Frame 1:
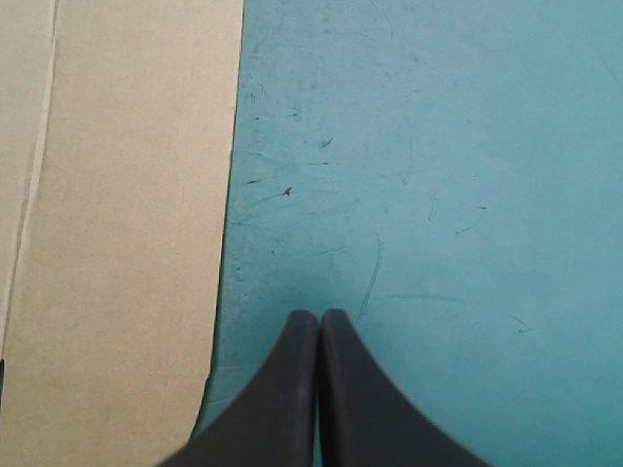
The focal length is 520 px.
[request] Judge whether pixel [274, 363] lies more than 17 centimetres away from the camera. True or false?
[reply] false
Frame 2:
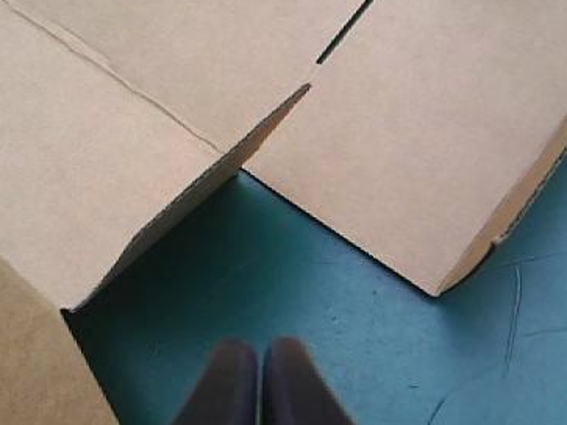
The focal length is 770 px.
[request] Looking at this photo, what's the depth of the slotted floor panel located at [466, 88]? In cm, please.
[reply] 33.5
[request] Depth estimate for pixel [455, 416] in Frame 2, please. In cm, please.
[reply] 29.1
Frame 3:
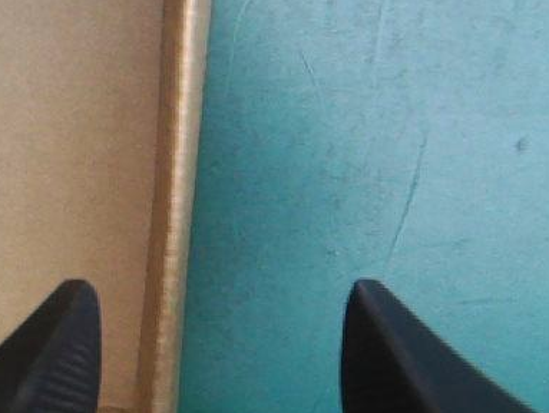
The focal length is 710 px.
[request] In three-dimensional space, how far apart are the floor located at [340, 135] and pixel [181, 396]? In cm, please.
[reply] 10.8
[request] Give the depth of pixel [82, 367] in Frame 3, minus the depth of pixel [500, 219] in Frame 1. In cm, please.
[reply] -16.2
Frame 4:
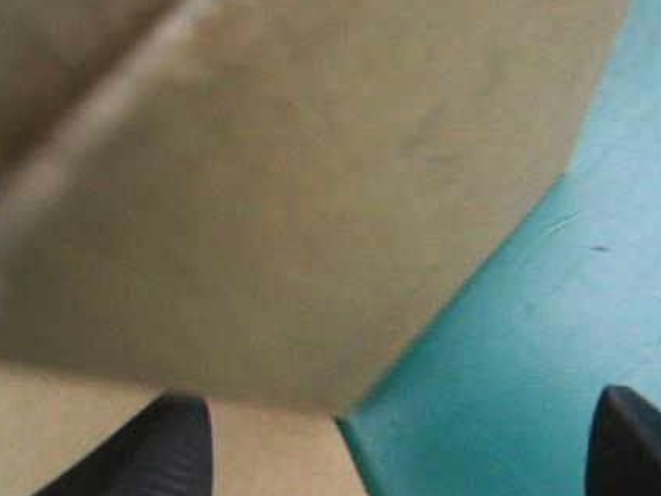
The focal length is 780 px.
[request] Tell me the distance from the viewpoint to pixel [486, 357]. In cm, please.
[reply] 22.8
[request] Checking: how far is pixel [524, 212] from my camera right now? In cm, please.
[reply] 21.6
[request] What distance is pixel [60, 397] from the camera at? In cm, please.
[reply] 24.8
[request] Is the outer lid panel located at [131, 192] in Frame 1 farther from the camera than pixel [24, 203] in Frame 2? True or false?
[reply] false
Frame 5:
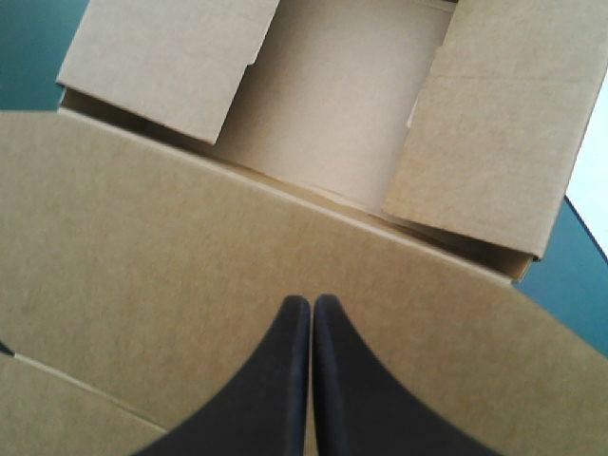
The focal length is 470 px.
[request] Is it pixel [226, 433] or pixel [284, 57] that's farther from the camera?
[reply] pixel [284, 57]
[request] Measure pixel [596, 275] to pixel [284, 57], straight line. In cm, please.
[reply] 27.2
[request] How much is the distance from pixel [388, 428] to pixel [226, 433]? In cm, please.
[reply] 2.2
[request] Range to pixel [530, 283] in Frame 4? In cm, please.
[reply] 22.8
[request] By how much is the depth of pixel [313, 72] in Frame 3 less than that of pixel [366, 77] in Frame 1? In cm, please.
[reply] 3.7
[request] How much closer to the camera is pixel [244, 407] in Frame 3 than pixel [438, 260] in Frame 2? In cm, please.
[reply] 5.2
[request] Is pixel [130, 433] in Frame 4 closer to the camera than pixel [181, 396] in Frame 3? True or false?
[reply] true
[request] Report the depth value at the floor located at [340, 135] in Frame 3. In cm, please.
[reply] 24.3
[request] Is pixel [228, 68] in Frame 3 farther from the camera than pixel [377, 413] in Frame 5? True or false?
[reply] true
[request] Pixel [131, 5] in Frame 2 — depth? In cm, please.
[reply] 37.7
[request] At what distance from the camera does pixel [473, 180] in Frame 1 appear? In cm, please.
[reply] 27.1
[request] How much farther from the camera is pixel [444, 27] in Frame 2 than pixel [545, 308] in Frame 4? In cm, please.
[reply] 12.0
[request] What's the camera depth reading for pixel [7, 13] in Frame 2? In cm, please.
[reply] 38.4
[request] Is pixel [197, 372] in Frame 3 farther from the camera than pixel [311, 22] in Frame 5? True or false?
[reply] false
